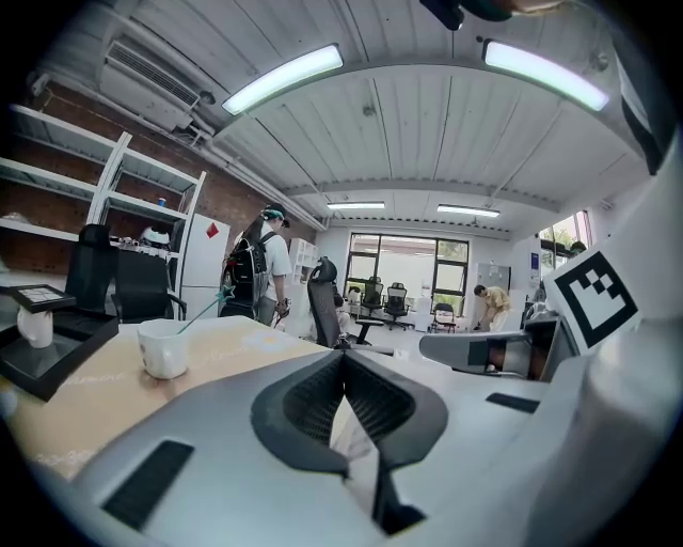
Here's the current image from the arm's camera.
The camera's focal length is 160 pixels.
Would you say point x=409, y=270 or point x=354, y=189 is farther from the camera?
I think point x=409, y=270.

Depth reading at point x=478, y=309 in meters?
I'd say 3.11 m.

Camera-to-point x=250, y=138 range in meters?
Its depth is about 1.76 m.

